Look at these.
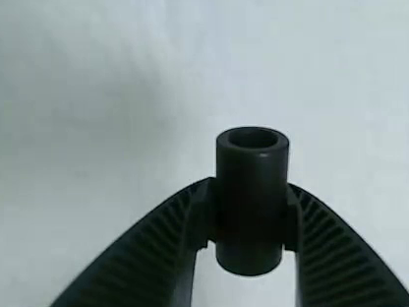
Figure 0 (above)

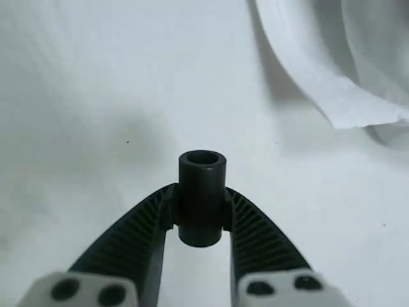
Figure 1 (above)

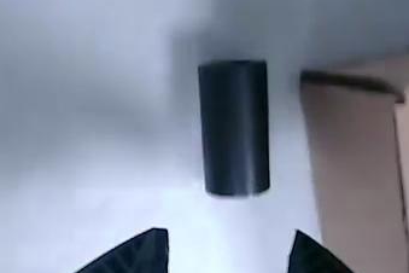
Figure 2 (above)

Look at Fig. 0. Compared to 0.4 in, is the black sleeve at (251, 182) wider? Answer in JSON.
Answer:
{"estimate": true}
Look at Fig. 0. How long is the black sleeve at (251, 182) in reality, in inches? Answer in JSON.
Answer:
{"estimate_in": 1.7}
